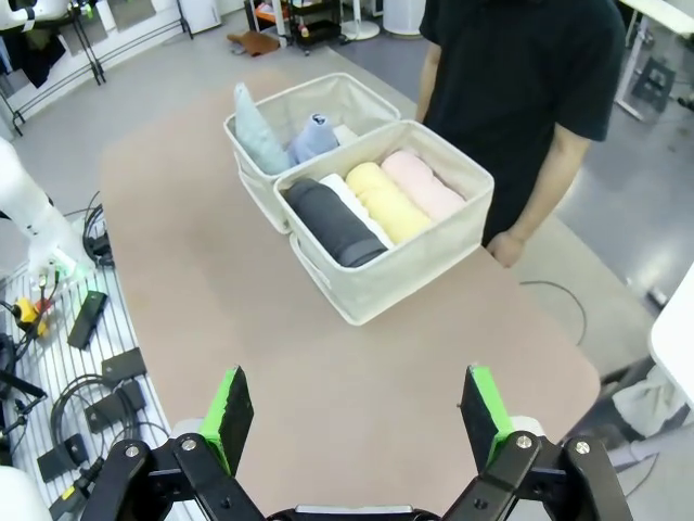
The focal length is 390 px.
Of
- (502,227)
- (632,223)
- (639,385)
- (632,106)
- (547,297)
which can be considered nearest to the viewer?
(502,227)

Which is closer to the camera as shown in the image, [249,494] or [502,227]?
[249,494]

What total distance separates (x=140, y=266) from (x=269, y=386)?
367 mm

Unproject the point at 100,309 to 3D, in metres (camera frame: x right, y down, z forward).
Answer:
(-0.592, 0.092, 0.815)

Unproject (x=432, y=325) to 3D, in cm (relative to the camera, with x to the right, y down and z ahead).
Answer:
(13.1, 8.3, 59.6)

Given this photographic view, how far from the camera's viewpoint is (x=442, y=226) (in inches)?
20.73

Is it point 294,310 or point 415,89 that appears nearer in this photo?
point 294,310

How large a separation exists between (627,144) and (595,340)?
1554 mm

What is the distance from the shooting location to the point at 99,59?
3.17 meters

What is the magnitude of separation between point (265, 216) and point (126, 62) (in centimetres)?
399.5

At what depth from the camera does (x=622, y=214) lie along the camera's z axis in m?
1.79

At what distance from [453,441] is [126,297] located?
61.5 cm

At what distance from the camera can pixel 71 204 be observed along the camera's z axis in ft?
7.06

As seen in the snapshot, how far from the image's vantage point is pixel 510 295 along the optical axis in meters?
0.61

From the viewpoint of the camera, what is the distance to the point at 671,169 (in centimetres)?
196.8

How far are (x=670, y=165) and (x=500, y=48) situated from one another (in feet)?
8.13

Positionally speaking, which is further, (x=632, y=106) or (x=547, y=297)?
(x=632, y=106)

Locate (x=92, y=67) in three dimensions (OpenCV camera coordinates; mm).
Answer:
(-2631, -2101, 3076)

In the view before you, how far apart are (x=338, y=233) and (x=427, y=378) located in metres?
0.24

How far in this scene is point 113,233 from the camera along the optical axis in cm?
75.2

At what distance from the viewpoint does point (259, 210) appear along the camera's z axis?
74.9 centimetres

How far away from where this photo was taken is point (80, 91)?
3132mm

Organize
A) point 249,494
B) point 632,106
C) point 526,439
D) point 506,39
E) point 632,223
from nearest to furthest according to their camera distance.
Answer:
point 526,439 → point 249,494 → point 506,39 → point 632,223 → point 632,106
